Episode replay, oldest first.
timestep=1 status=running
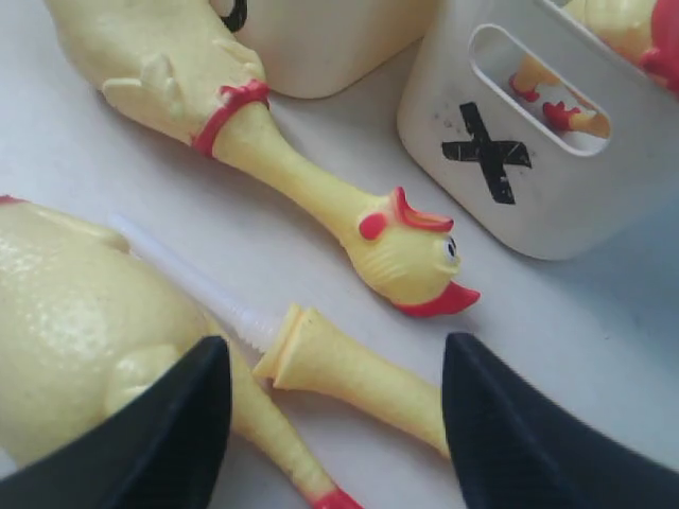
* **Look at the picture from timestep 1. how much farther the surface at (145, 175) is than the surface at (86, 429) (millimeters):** 129
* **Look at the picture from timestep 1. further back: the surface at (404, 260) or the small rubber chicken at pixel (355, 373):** surface at (404, 260)
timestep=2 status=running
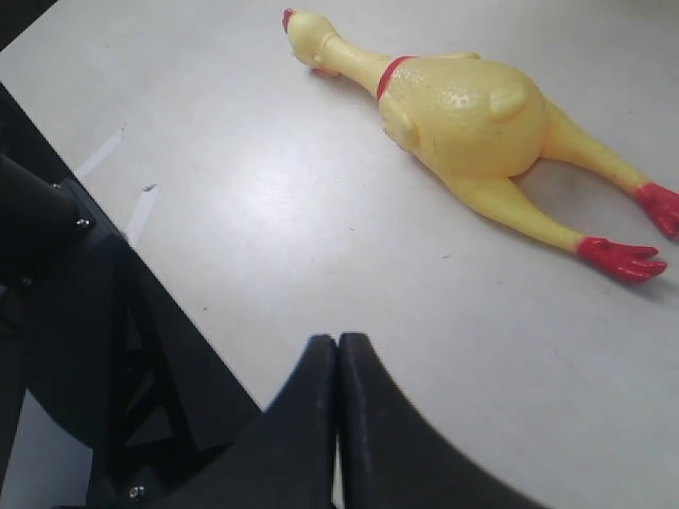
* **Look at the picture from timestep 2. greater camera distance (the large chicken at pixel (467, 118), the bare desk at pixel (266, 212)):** bare desk
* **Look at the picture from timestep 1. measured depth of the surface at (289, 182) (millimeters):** 278
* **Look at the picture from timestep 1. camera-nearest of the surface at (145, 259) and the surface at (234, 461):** surface at (234, 461)
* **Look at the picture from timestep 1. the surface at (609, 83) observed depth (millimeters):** 219
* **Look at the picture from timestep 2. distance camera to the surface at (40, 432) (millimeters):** 350
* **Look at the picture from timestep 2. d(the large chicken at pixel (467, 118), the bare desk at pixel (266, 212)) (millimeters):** 194
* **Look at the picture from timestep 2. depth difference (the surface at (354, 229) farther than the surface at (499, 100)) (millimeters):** 86
